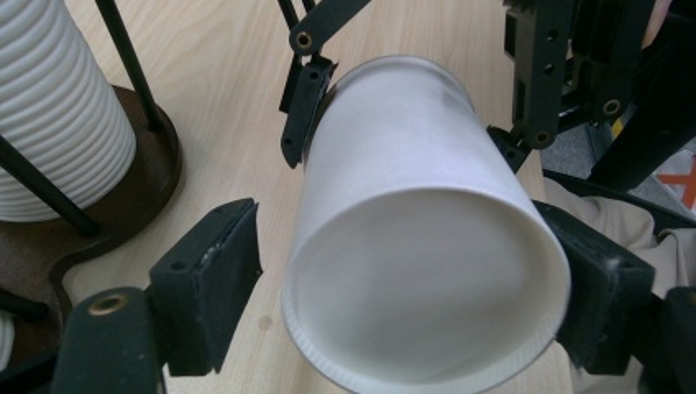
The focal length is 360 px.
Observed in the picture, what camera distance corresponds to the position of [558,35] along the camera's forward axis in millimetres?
104

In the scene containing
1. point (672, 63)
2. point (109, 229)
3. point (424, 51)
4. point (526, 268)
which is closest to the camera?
point (526, 268)

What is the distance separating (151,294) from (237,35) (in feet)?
0.787

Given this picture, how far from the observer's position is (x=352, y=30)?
283mm

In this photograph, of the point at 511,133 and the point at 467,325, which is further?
the point at 511,133

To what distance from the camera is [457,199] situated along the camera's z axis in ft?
0.199

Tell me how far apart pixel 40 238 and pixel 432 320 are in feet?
0.570

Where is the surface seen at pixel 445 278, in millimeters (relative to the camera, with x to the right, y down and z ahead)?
(19, 16, 69)

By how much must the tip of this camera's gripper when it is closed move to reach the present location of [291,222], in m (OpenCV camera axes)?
(-0.040, 0.006, 0.077)

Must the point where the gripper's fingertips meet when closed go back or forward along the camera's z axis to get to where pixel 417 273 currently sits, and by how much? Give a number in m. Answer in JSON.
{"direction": "back", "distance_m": 0.045}

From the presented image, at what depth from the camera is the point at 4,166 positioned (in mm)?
111

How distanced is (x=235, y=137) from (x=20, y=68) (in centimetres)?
10.7

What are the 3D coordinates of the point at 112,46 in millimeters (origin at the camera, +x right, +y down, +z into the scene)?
(-156, -99, 233)

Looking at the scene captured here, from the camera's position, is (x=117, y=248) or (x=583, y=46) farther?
(x=117, y=248)

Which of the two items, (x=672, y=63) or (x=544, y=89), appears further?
(x=672, y=63)

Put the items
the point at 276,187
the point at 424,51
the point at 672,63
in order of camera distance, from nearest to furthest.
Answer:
the point at 276,187, the point at 424,51, the point at 672,63

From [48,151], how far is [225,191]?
0.077 m

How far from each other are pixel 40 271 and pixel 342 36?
23.7cm

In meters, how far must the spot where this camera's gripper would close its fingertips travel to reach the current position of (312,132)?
0.044

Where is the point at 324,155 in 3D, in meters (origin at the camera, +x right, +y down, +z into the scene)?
(-0.006, -0.010, 0.087)

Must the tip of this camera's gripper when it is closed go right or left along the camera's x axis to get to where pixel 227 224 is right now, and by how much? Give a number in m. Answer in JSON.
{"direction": "left", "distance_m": 0.038}

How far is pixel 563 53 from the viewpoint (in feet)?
0.349

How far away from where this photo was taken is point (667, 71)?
0.368 meters

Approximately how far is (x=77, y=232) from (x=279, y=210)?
0.297 feet

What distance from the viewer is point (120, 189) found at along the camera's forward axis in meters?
0.172

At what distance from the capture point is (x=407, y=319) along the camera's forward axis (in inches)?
2.86

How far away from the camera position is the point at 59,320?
0.142 m
